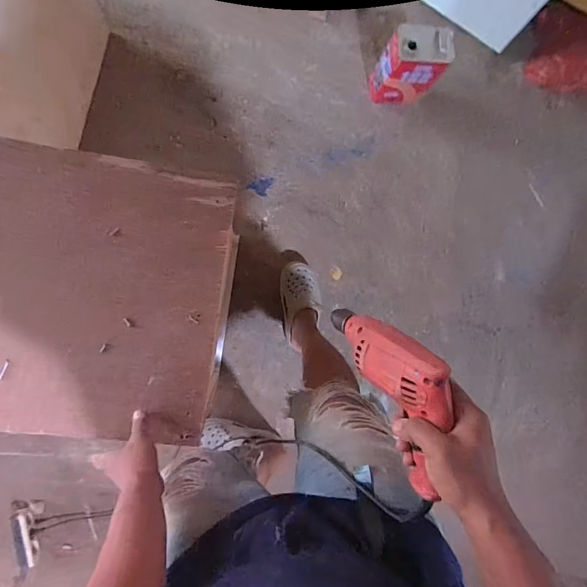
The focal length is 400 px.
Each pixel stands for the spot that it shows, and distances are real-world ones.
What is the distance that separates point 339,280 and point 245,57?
32.18 inches

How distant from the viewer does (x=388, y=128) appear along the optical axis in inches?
56.12

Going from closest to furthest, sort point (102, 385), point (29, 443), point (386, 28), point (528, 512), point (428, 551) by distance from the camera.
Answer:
point (428, 551), point (102, 385), point (29, 443), point (386, 28), point (528, 512)

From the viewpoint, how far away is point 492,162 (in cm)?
148.0

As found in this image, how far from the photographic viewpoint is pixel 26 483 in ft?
3.977

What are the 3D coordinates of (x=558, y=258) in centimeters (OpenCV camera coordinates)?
(99.2, -13.0, 147.9)

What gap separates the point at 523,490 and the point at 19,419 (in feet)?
6.658

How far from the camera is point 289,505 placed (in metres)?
0.499

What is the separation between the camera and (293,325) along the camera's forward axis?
1.266 meters

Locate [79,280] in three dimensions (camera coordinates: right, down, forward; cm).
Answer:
(-36.4, -2.2, 67.2)

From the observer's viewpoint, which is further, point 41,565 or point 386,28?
point 386,28

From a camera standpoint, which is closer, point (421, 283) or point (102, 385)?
point (102, 385)

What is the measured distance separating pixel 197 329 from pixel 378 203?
0.931m

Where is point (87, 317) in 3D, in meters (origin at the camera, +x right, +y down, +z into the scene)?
(-0.350, 0.041, 0.670)

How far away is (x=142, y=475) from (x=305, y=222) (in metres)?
0.979

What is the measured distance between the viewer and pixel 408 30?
3.915 feet

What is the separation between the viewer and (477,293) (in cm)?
144.2

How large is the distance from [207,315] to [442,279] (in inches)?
39.22

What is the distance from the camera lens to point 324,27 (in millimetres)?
1374

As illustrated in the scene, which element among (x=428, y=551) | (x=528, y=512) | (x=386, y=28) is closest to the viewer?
(x=428, y=551)

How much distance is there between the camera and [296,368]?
1.270 metres

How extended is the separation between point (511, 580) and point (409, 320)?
106.0cm

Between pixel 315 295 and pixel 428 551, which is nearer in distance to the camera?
pixel 428 551
